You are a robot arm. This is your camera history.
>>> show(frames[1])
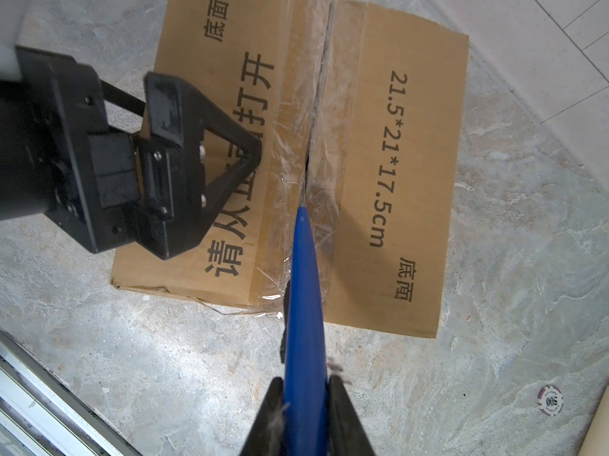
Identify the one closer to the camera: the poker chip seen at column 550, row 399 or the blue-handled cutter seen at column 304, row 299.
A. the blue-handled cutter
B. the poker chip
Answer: A. the blue-handled cutter
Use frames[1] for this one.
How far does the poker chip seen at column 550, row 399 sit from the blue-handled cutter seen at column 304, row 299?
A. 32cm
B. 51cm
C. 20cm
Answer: B. 51cm
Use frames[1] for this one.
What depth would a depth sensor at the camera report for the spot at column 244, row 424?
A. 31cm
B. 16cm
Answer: A. 31cm
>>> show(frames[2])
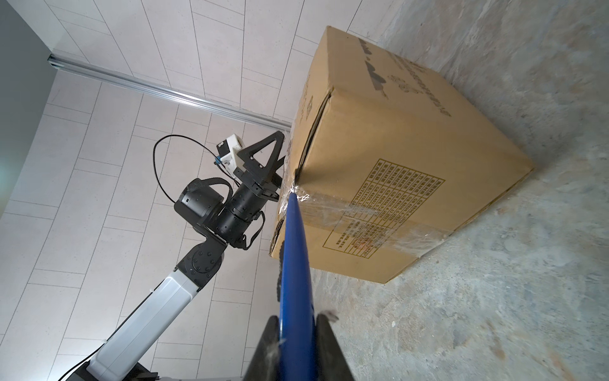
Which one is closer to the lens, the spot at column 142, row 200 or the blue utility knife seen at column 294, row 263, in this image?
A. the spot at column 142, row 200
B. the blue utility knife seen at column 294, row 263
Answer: B. the blue utility knife seen at column 294, row 263
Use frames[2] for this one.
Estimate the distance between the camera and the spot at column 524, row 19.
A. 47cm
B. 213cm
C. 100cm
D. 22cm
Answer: D. 22cm
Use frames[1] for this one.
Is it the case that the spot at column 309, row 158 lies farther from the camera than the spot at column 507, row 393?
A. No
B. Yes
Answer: A. No
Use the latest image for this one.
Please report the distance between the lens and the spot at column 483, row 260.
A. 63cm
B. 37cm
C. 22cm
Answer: C. 22cm
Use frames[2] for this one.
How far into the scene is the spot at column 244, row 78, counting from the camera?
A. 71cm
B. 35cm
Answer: A. 71cm
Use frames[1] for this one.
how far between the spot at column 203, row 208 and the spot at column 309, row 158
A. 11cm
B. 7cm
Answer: B. 7cm
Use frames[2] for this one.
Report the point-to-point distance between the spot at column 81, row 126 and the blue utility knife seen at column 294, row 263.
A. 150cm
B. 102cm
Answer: B. 102cm
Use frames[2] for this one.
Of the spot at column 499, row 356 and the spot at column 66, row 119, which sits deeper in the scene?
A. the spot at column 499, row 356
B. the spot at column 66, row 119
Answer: B. the spot at column 66, row 119
